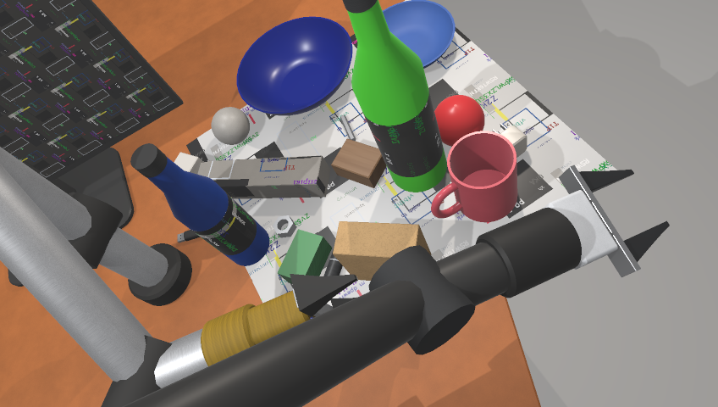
Q: How far away does the block near x=305, y=255 sit from the point where this was shot?
Options: 64 cm | 32 cm | 125 cm
A: 64 cm
Q: Compute the depth of the surface at x=175, y=25 in camera coordinates.
Options: 99 cm | 38 cm | 61 cm
A: 99 cm
Q: Which is farther away in this picture, the bowl near x=295, y=66 or the surface at x=120, y=236?
Options: the surface at x=120, y=236 | the bowl near x=295, y=66
A: the bowl near x=295, y=66
